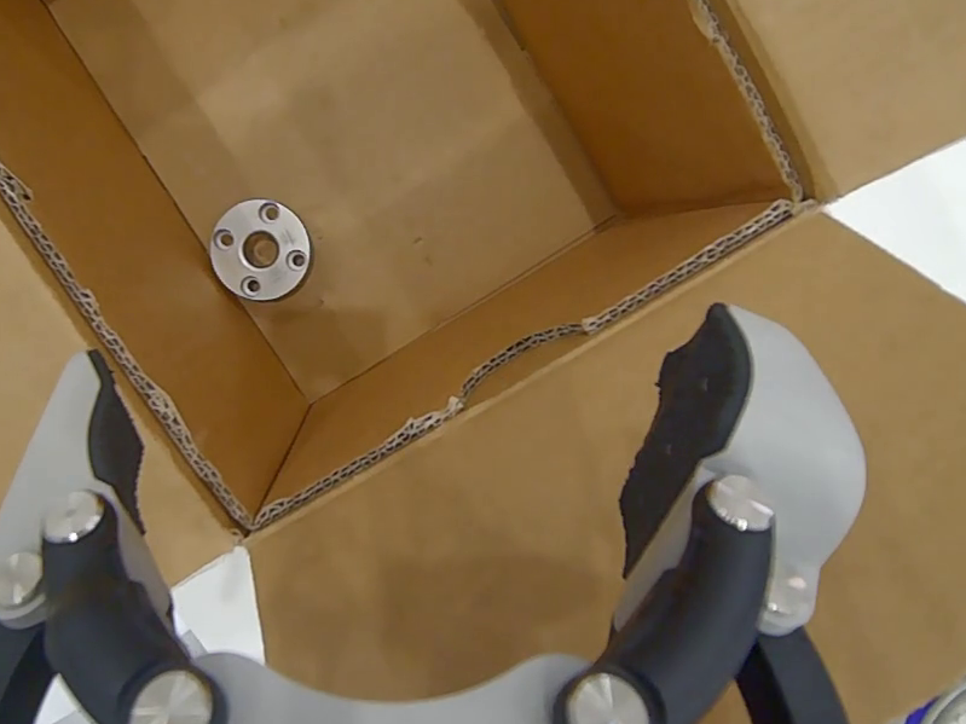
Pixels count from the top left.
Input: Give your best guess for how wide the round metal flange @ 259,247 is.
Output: 5.6 centimetres
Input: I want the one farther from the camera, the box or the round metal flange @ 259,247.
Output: the round metal flange
